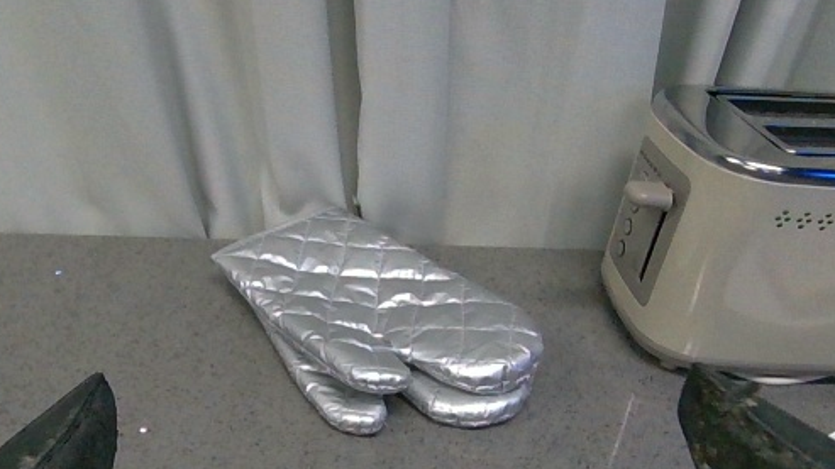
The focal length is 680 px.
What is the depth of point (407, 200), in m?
0.654
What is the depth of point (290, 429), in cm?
47.5
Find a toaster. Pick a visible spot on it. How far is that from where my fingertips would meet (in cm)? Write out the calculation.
Where the fingertips would meet: at (394, 388), depth ≈ 10.2 cm
Toaster: at (735, 263), depth ≈ 46.4 cm
Ahead = object depth − fingertip depth = 46.4 − 10.2 = 36.2 cm
Right of the fingertips ≈ 27.3 cm
Down from the fingertips ≈ -2.0 cm
Straight-line distance = √(ahead² + right² + down²) = √(36.2² + 27.3² + (-2.0)²) = 45.4 cm
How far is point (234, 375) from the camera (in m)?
0.521
